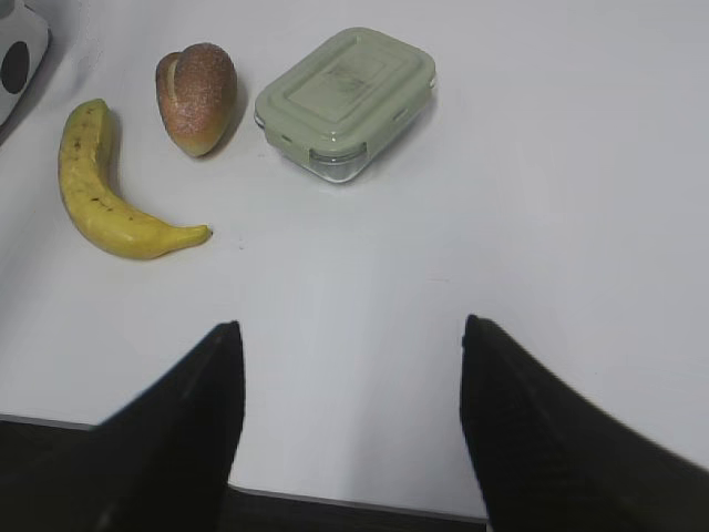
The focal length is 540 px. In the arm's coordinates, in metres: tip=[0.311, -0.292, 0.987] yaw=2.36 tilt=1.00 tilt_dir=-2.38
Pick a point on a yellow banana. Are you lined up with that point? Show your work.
Yellow banana: pixel (122, 229)
Where the gripper would land, going straight down: (327, 509)
Error right in the picture ≈ -0.150 m
Error up in the picture ≈ 0.182 m
Picture right, in the arm's axes = (cos(yaw), sin(yaw)) = (cos(2.36), sin(2.36)) = (-0.710, 0.704)
Picture up, in the arm's axes = (-sin(yaw), cos(yaw)) = (-0.704, -0.710)
Move = error right · picture right + error up · picture up = -0.150 · (-0.710, 0.704) + 0.182 · (-0.704, -0.710) = (-0.022, -0.235) m
Goal = tip + move = (0.311, -0.292) + (-0.022, -0.235) = (0.289, -0.527) m
Length of the move = √((-0.022)² + (-0.235)²) = 0.236 m
Lined up (within 0.02 m)? 0.236 ≥ 0.02, so no
